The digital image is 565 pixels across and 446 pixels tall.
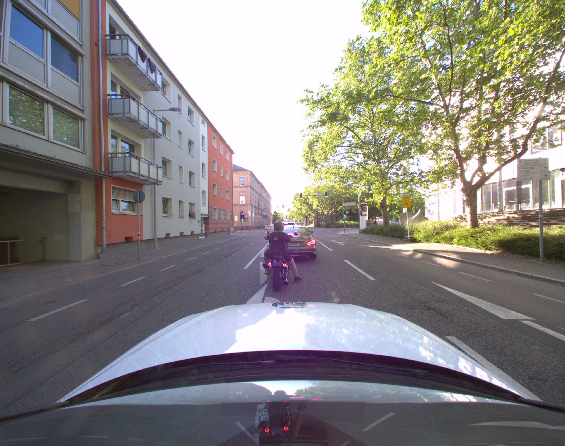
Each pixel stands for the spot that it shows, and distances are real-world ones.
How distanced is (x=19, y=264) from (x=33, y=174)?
3591 mm

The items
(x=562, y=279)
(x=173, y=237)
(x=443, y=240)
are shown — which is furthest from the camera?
(x=173, y=237)

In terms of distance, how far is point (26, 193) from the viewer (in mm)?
9086

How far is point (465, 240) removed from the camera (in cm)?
1053

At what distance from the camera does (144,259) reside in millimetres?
9766

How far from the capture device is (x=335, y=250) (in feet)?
38.1

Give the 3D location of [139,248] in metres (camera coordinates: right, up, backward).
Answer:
(-8.46, -1.51, -12.18)

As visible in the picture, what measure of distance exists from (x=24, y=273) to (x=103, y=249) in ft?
8.75

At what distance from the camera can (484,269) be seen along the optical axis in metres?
6.87

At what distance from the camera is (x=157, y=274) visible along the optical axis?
690cm

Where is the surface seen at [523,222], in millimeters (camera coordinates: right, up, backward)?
(15844, -29, -14152)

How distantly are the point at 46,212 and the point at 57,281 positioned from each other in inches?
197

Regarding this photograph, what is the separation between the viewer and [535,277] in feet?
19.1

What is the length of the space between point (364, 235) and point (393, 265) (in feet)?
52.7

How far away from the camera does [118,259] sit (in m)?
9.57

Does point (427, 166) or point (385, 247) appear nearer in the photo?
point (385, 247)

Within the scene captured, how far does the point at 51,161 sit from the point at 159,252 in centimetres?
614

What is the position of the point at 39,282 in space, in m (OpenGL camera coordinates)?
(-7.05, -1.71, -6.04)

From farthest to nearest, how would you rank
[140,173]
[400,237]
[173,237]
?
[400,237]
[173,237]
[140,173]

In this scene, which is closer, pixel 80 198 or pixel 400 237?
pixel 80 198

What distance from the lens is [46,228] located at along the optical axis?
29.7ft

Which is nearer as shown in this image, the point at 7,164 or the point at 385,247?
the point at 7,164

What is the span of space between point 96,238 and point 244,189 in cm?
4011
